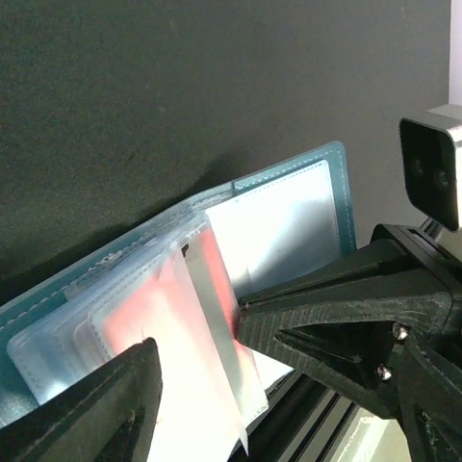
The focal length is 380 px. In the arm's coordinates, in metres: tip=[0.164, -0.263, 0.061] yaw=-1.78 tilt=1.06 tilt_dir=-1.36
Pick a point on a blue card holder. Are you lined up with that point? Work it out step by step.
Blue card holder: at (2, 398)
Going straight down, the gripper lands at: (176, 336)
Error right in the image ≈ -0.042 m
Error up in the image ≈ -0.004 m
Image right, in the arm's axes = (cos(yaw), sin(yaw)) = (cos(-1.78), sin(-1.78)) = (-0.208, -0.978)
Image up, in the arm's axes = (-sin(yaw), cos(yaw)) = (0.978, -0.208)
Move = error right × image right + error up × image up = -0.042 × (-0.208, -0.978) + (-0.004) × (0.978, -0.208) = (0.005, 0.042) m
Goal = tip + move = (0.164, -0.263) + (0.005, 0.042) = (0.169, -0.221) m
Length of the move = √(0.005² + 0.042²) = 0.042 m
Lined up (within 0.02 m)? 0.042 ≥ 0.02, so no
